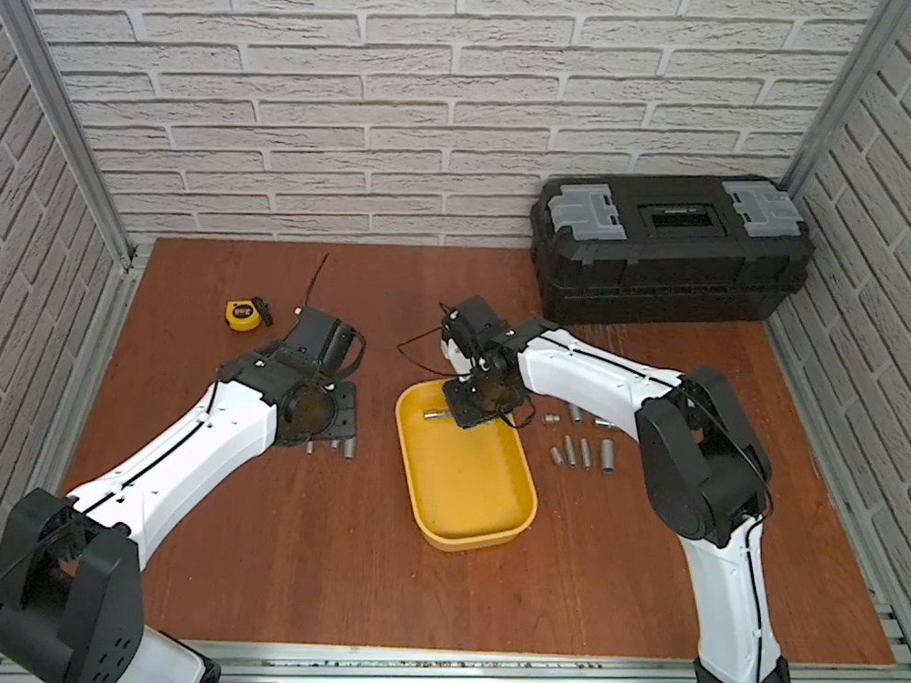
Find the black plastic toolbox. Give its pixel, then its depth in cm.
(605, 248), 100.7 cm
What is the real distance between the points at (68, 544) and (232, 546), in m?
0.44
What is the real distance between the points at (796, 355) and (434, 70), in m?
0.79
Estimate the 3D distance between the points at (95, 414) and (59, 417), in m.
0.09
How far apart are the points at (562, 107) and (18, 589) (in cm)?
94.2
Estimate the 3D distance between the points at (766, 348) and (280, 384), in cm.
88.2
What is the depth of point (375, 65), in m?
0.98
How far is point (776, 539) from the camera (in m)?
0.90
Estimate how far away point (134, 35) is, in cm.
94.8
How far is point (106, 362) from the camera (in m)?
1.09
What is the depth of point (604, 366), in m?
0.65
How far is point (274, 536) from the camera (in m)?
0.90
